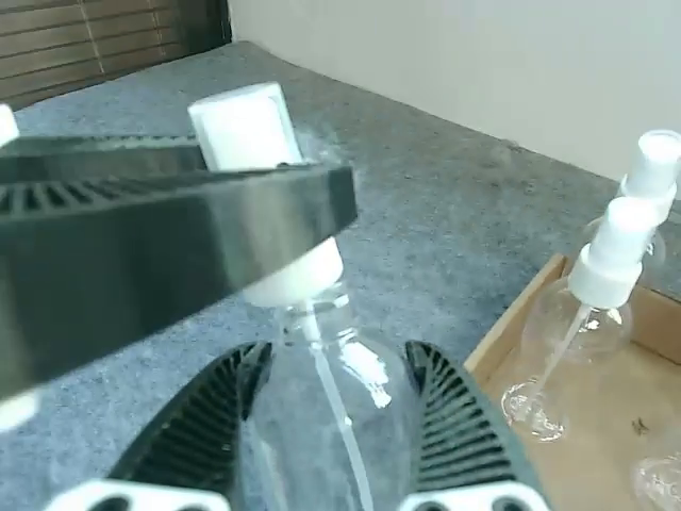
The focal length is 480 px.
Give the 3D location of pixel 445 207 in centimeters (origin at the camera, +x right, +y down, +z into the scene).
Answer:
(7.8, -4.1, 40.2)

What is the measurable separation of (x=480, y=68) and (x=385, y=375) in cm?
42.5

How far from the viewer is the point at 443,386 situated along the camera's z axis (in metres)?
0.102

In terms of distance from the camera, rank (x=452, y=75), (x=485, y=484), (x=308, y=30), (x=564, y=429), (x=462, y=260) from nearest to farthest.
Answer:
(x=485, y=484) < (x=564, y=429) < (x=462, y=260) < (x=452, y=75) < (x=308, y=30)

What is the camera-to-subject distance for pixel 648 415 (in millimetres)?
260

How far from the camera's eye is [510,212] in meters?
0.396

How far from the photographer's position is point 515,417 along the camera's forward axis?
0.259m

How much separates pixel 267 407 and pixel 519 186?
37.0 centimetres

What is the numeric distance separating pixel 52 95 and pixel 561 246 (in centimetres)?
57.9

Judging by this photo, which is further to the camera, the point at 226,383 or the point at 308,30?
the point at 308,30

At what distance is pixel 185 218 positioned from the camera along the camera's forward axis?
0.224 feet

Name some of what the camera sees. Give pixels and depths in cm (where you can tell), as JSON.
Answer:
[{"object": "bottle", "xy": [331, 399], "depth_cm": 10.4}, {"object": "box", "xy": [521, 309]}]

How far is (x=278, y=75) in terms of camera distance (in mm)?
602

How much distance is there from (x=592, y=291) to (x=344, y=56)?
468mm

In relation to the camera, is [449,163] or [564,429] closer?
[564,429]

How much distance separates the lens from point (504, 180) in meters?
0.431

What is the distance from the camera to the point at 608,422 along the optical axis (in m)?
0.258

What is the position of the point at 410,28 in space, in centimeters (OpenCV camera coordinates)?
(5.9, -23.2, 49.1)
